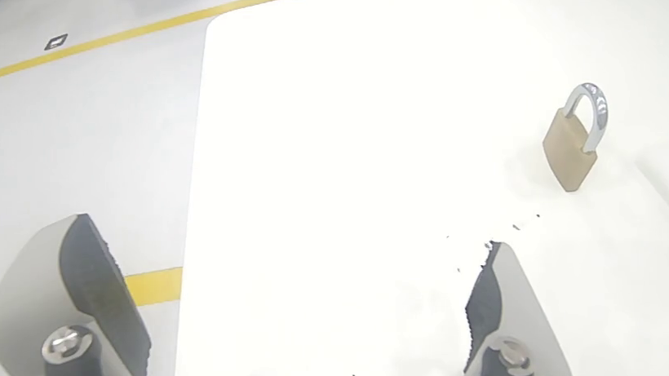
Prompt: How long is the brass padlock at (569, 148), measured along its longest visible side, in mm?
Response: 61 millimetres

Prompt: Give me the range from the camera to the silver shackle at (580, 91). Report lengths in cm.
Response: 22.3 centimetres

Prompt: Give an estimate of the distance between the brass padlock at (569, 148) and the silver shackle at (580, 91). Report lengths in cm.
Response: 3.4 centimetres

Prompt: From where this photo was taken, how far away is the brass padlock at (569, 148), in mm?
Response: 239 millimetres

